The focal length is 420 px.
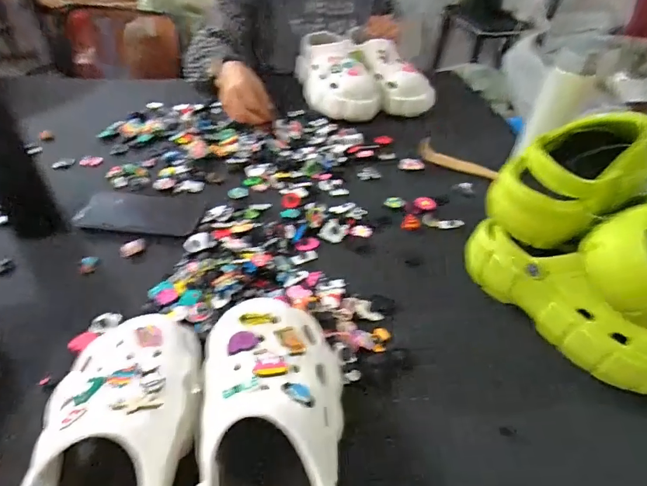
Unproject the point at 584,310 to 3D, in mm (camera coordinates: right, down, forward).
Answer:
(270, 70, 436)

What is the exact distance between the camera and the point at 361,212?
0.622 meters

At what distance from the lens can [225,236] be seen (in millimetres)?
569

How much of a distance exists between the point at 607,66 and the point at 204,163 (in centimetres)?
149.3

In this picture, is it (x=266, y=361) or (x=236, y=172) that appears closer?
(x=266, y=361)

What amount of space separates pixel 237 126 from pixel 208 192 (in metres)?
0.195

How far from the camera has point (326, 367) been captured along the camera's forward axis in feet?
1.234

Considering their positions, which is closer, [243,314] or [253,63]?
[243,314]

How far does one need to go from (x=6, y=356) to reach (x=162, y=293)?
159 mm

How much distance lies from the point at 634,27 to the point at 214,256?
2054mm

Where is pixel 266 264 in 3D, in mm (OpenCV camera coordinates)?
(-72, 27, 529)

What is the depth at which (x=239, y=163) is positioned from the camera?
0.711 m

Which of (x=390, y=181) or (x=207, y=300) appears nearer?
(x=207, y=300)

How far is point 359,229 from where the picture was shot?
60.0cm

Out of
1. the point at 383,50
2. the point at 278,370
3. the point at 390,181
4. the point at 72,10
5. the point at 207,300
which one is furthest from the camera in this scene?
the point at 72,10

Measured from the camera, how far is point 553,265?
0.443 metres

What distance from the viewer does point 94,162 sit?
708 millimetres

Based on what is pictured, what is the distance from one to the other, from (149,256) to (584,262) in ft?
1.673

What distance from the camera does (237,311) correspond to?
391 millimetres

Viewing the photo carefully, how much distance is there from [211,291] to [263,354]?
6.58 inches

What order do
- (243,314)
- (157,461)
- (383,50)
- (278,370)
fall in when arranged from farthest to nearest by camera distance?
(383,50) → (243,314) → (278,370) → (157,461)

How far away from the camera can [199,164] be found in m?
0.704

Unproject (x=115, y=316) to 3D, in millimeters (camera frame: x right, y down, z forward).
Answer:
(-236, 83, 480)
